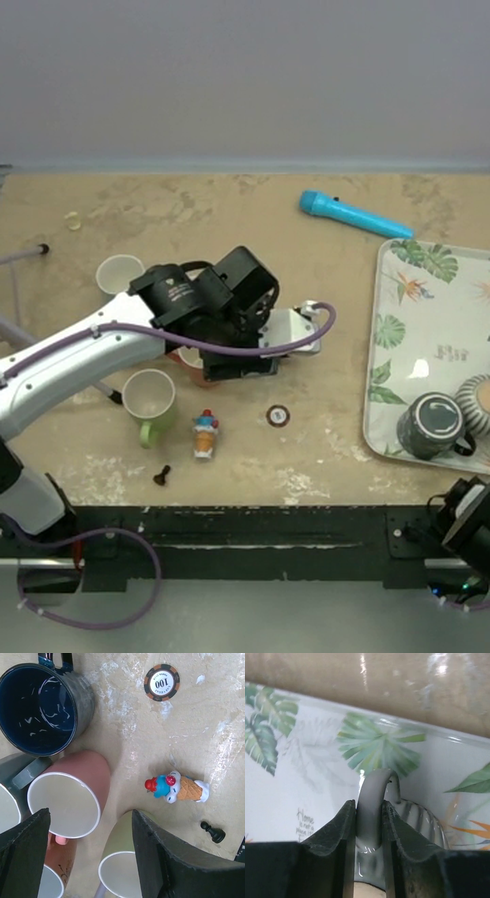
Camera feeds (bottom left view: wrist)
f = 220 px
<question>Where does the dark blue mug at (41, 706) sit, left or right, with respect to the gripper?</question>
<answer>Left</answer>
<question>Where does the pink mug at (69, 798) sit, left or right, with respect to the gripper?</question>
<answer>Left</answer>
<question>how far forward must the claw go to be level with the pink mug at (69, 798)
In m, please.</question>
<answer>0.067 metres</answer>
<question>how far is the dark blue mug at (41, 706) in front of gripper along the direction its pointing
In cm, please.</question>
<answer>17.8 centimetres</answer>
